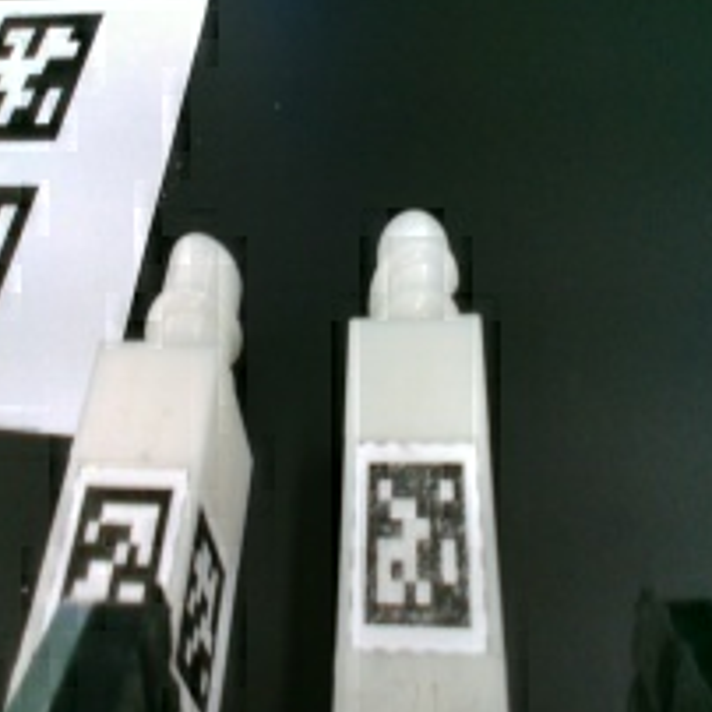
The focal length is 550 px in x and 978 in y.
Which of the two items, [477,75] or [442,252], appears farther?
[477,75]

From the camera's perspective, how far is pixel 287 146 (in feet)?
0.655

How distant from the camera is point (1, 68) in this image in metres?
0.231

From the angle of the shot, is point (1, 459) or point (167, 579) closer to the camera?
point (167, 579)

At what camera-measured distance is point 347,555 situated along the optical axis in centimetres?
10.8

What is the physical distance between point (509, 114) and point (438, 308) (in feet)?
0.271

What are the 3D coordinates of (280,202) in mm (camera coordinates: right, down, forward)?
(-26, -29, 190)

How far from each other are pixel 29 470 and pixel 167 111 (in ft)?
0.298

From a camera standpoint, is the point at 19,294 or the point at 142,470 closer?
the point at 142,470

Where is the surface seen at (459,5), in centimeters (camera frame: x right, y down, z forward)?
(4.2, -7.9, 22.2)

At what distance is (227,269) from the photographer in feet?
0.496

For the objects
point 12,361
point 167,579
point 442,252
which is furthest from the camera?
point 12,361

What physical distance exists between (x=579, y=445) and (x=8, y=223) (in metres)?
0.190

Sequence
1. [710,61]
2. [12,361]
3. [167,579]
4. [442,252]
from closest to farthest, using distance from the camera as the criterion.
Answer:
[167,579] → [442,252] → [12,361] → [710,61]

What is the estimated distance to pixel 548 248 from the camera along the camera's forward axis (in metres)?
0.172

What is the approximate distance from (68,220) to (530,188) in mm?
157

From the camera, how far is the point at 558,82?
20.0 centimetres

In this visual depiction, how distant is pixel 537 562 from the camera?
0.445ft

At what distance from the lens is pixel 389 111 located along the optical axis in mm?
202

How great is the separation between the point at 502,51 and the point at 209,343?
13.2 cm

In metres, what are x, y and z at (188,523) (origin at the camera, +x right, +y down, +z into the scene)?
(-0.034, 0.019, 0.115)

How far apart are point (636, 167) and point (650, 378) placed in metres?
0.050

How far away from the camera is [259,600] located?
0.453ft
